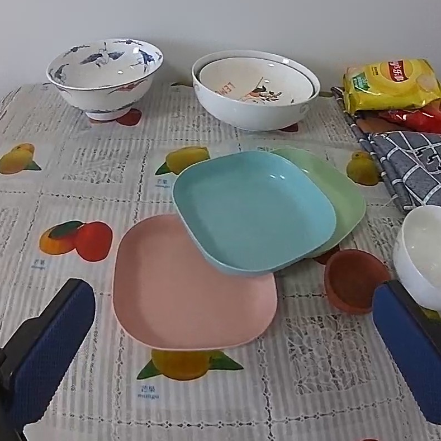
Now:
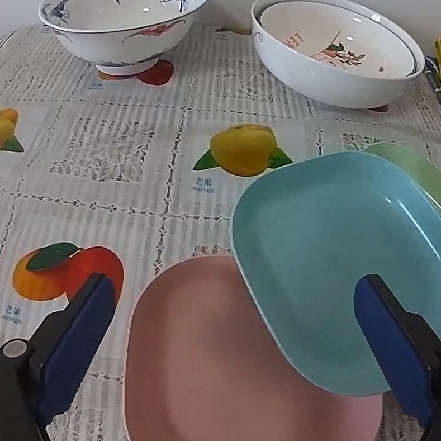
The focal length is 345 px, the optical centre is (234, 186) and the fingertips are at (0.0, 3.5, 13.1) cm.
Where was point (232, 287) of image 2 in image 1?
[180, 232]
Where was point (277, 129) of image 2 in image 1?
[211, 148]
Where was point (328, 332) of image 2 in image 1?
[235, 247]
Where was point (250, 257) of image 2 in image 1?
[188, 213]
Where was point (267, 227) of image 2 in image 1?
[197, 196]
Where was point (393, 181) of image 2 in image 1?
[277, 165]
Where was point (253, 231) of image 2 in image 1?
[188, 198]
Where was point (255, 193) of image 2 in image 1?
[188, 176]
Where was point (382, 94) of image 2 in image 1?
[288, 117]
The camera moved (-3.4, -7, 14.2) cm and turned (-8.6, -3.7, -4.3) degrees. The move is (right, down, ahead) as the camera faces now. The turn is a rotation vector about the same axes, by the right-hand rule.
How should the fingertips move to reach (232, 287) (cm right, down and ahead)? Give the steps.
Same point in image 1: (180, 232)
Lens distortion: small
Without the rotation = (180, 232) rotated by (8.6, 3.7, 4.3) degrees = (202, 177)
Disparity in y = 177 - 287 = -110 px
Pixels from centre = 177 - 186 = -9 px
Depth = (focal length * move down - pixels from centre * move ahead) / disparity = (345 * (-7) - (-9) * 14.2) / (-110) = (-2415 - (-127.8)) / (-110) = -2287.2 / (-110) = 20.8 cm
Right of the camera ≈ -0.1 cm
Down from the camera ≈ 6.3 cm
From the fingertips = (right, down, depth) - fingertips = (-0.1, 6.3, 20.8) - (0.0, 3.5, 13.1) = (-0.1, 2.8, 7.7) cm
Is that point where the fingertips would close? no
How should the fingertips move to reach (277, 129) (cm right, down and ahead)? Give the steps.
Same point in image 1: (211, 148)
Lens distortion: small
Without the rotation = (211, 148) rotated by (8.6, 3.7, 4.3) degrees = (238, 94)
Disparity in x = 238 - 277 = -39 px
Pixels from centre = 238 - 234 = 4 px
Depth = (focal length * move right - pixels from centre * move ahead) / disparity = (345 * (-3.4) - 4 * 14.2) / (-39) = (-1173 - 56.8) / (-39) = -1229.8 / (-39) = 31.5 cm
Right of the camera = (x - centre x) * depth / focal length = (277 - 234) * 31.5 / 345 = 3.9 cm
Down from the camera = (y - centre y) * depth / focal length = (129 - 186) * 31.5 / 345 = -5.2 cm
From the fingertips = (right, down, depth) - fingertips = (3.9, -5.2, 31.5) - (0.0, 3.5, 13.1) = (3.9, -8.7, 18.4) cm
Is that point where the fingertips would close? no
